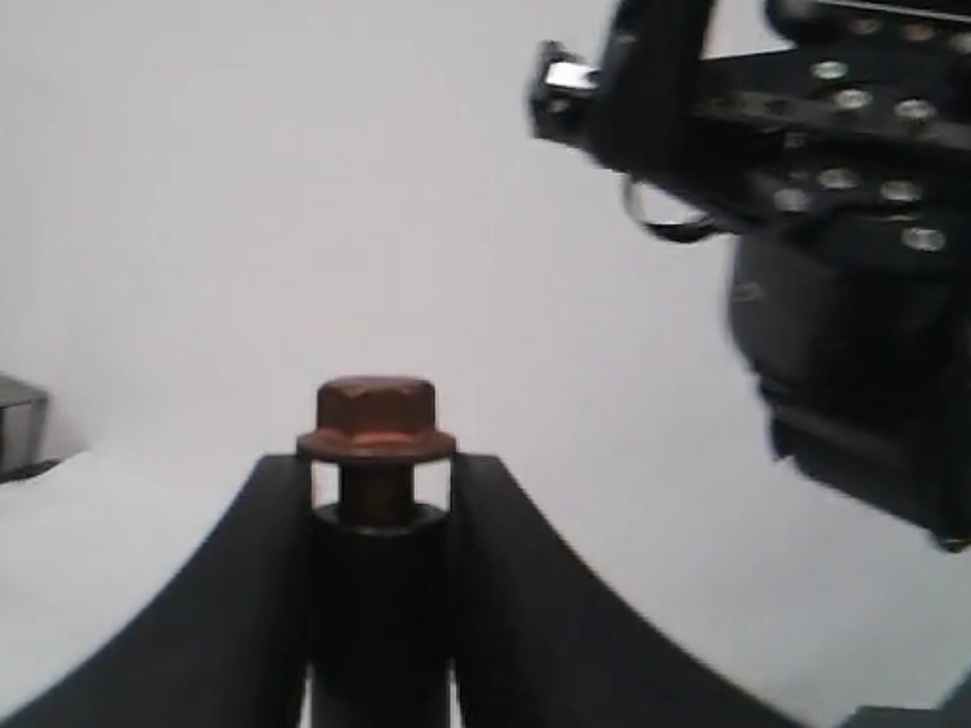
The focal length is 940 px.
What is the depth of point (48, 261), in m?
0.67
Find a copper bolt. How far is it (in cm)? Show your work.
Position in the image: (375, 430)
Opposite edges: (299, 451), (455, 451)
Size in pixels = 455 - 299 = 156 px
True size: about 1.8 cm
Depth = focal length * true size / size in pixels = 940 * 1.8 / 156 = 10.8 cm
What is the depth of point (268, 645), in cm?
7.9
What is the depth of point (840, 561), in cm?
52.5
